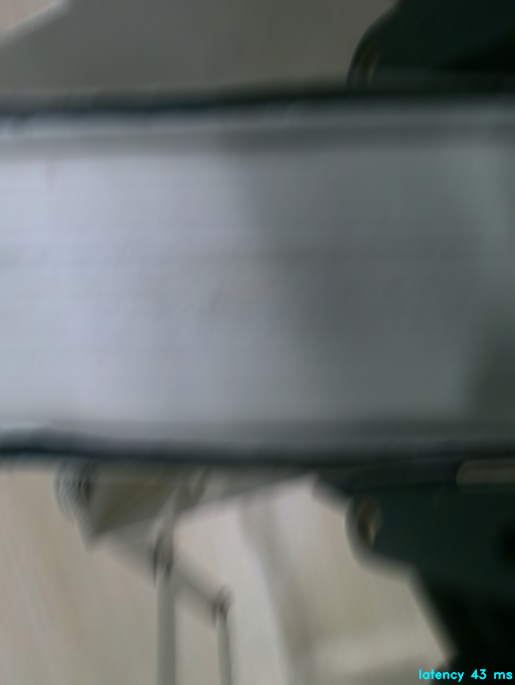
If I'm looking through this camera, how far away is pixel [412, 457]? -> around 0.066 m
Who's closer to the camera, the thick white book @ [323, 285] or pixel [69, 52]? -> the thick white book @ [323, 285]
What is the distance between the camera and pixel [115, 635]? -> around 0.259 m
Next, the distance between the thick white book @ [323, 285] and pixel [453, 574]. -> around 0.041 m
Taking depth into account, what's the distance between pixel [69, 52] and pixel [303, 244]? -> around 0.293 m
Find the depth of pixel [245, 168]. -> around 0.064 m
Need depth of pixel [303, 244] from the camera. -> around 0.064 m
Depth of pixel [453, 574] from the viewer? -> around 0.057 m
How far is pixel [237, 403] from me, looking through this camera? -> around 0.066 m
